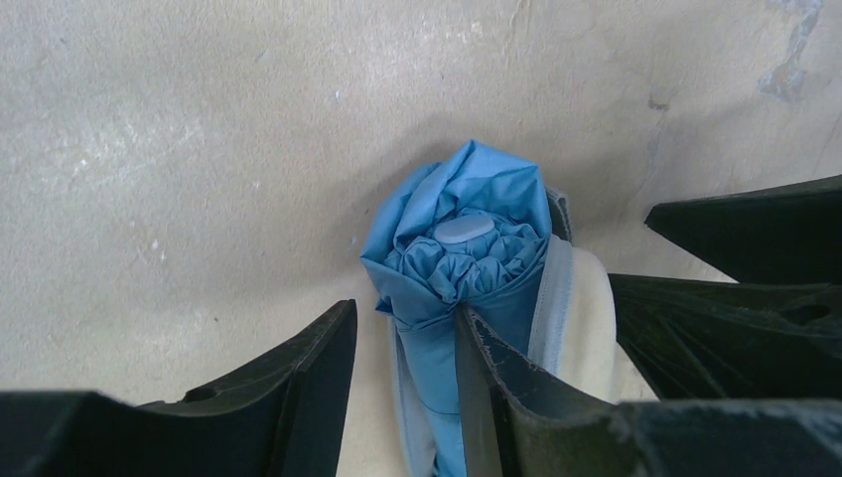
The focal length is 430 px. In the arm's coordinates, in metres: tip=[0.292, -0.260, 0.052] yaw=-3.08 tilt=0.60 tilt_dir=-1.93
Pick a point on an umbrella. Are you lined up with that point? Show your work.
Umbrella: pixel (454, 250)
Where the gripper would land if it went straight down: (405, 311)
Offset right in the picture ≈ 0.017 m
Offset up in the picture ≈ 0.021 m
Picture right, in the arm's axes = (cos(yaw), sin(yaw)) = (cos(-3.08), sin(-3.08)) = (-0.998, -0.062)
Picture up, in the arm's axes = (-sin(yaw), cos(yaw)) = (0.062, -0.998)
Move = offset right × picture right + offset up × picture up = 0.017 × (-0.998, -0.062) + 0.021 × (0.062, -0.998) = (-0.016, -0.022) m
Goal = tip + move = (0.292, -0.260) + (-0.016, -0.022) = (0.276, -0.282) m
Length of the move = √((-0.016)² + (-0.022)²) = 0.027 m
Lined up (within 0.02 m)? 0.027 ≥ 0.02, so no
